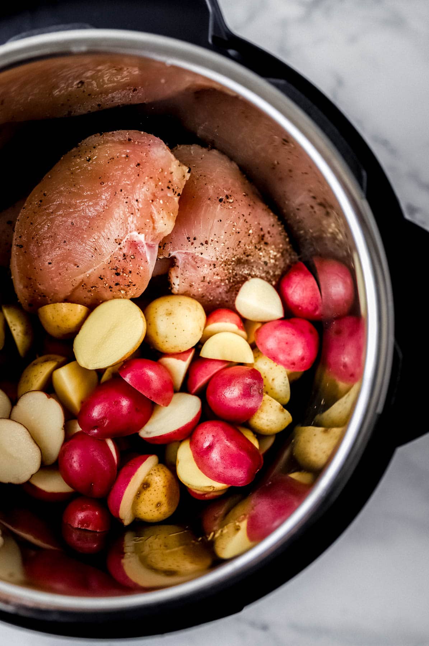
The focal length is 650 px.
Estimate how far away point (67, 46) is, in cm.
25.4
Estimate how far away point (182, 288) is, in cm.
34.1
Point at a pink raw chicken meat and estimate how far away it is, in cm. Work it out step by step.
Pixel: (96, 221)
Edges: (24, 306), (163, 143)
Apparent span = √((163 − 24)² + (306 − 143)²) = 214 px
Real span ≈ 10.5 cm
Depth = focal length × real span ÷ apparent span = 650 × 10.5 ÷ 214 = 31.9 cm
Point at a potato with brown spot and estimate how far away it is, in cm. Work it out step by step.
Pixel: (157, 495)
Edges: (147, 522), (167, 468)
Apparent span = √((167 − 147)² + (522 − 468)²) = 58 px
Real span ≈ 2.8 cm
Depth = focal length × real span ÷ apparent span = 650 × 2.8 ÷ 58 = 31.4 cm
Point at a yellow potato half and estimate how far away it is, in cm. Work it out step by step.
Pixel: (110, 334)
Edges: (79, 364), (139, 307)
Apparent span = √((139 − 79)² + (364 − 307)²) = 83 px
Real span ≈ 4.1 cm
Depth = focal length × real span ÷ apparent span = 650 × 4.1 ÷ 83 = 32.1 cm
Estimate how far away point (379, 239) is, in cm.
26.3
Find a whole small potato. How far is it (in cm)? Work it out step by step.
Pixel: (174, 323)
Edges: (146, 336), (203, 310)
Apparent span = √((203 − 146)² + (336 − 310)²) = 63 px
Real span ≈ 3.2 cm
Depth = focal length × real span ÷ apparent span = 650 × 3.2 ÷ 63 = 33.0 cm
